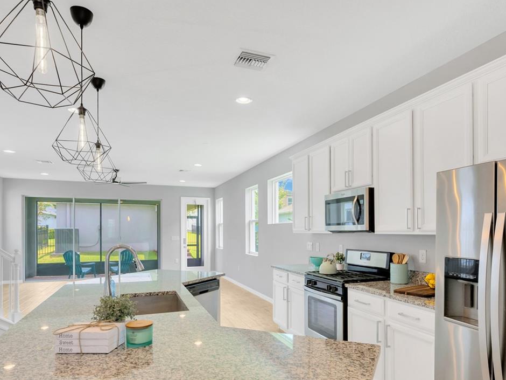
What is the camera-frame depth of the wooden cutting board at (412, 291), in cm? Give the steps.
Edges: (394, 289), (434, 295)
Actual span parallel to the image plane ≈ 29.0 cm
Apparent span = √((434 - 394)² + (295 - 289)²) = 40 px
Focal length ≈ 370 px
Distance = focal length · actual span / apparent span = 370 · 29.0 / 40 = 268.2 cm
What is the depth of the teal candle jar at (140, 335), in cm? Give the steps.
Edges: (139, 319), (139, 347)
Actual span parallel to the image plane ≈ 10.6 cm
Apparent span = 347 - 319 = 28 px
Distance = focal length · actual span / apparent span = 370 · 10.6 / 28 = 140.1 cm
